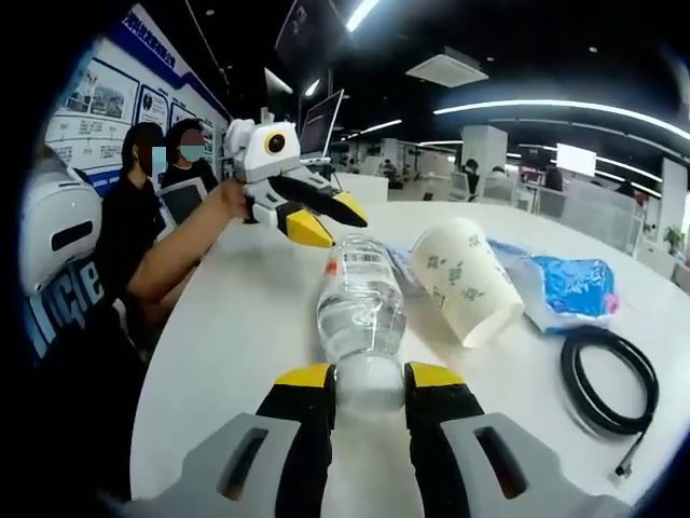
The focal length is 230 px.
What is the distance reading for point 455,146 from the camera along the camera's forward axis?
4764 mm

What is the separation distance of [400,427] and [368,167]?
2.93 meters

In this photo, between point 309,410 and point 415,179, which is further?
point 415,179

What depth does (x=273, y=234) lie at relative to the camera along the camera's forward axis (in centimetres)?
42.1

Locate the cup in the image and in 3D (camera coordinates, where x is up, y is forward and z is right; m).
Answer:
[466, 278], at (-0.010, 0.142, 0.067)

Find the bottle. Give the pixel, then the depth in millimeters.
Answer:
(361, 313), 131 millimeters

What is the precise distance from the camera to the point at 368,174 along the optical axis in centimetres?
268.9

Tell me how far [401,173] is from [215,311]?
5651 millimetres

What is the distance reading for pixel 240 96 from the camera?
338.4 cm

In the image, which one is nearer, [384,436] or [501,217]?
[384,436]

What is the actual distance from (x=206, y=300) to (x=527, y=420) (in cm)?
31.1

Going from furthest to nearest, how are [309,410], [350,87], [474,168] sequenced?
1. [350,87]
2. [474,168]
3. [309,410]

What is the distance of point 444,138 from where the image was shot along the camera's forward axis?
4746mm

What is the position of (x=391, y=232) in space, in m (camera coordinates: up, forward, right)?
(0.060, 0.439, 0.051)

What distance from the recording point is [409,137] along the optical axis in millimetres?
4885

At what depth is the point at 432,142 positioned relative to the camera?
484.8 cm

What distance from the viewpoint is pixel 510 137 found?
165.46 inches

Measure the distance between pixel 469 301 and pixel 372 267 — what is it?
7.1cm

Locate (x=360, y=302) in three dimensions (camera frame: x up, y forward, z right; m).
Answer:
(-0.023, 0.136, -0.003)
